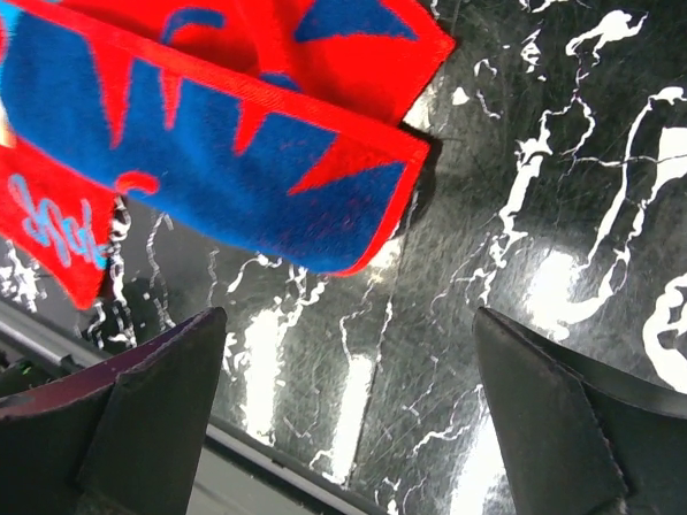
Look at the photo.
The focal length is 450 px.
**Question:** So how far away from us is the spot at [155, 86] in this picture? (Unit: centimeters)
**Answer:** 22.1 centimeters

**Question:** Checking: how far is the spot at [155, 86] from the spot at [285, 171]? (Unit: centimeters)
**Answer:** 8.1 centimeters

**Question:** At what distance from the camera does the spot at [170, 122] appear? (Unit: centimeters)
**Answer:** 22.2 centimeters

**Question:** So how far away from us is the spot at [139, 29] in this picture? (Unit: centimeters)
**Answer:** 23.3 centimeters

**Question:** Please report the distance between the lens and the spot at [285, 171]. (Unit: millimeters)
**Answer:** 205 millimeters

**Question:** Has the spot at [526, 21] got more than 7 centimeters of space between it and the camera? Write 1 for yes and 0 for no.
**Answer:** 1

